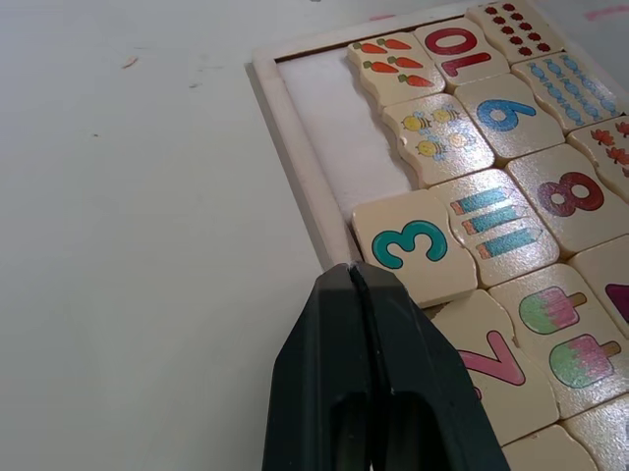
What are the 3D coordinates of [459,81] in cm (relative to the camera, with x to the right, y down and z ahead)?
(5.5, -5.8, 14.7)

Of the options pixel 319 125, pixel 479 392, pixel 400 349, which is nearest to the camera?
pixel 400 349

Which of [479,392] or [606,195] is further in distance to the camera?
[606,195]

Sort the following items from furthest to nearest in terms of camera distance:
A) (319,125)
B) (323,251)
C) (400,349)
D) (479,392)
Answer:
(319,125) > (323,251) > (479,392) > (400,349)

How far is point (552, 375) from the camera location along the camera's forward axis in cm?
9.8

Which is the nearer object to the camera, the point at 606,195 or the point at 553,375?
the point at 553,375

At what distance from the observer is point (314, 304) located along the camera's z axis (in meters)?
0.08

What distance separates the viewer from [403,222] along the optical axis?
0.12m

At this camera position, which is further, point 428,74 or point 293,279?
point 428,74

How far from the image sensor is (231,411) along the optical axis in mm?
96

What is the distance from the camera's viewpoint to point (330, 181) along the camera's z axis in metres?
0.13

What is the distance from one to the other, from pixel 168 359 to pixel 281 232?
0.05m

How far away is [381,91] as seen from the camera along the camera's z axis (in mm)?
145

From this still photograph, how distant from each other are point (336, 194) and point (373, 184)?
0.01m

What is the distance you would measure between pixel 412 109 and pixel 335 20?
0.208 ft

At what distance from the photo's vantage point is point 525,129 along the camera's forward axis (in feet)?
0.45

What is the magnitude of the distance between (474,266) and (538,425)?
0.04 m

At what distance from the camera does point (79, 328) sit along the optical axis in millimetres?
106

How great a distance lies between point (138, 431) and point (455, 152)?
124 millimetres

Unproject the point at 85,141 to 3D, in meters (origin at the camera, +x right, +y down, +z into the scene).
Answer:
(-0.082, -0.033, 0.137)

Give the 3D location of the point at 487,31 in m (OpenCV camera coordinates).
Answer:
(0.073, -0.085, 0.161)

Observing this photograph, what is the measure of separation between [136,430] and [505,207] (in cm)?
12.1

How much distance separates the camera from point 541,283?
0.11m
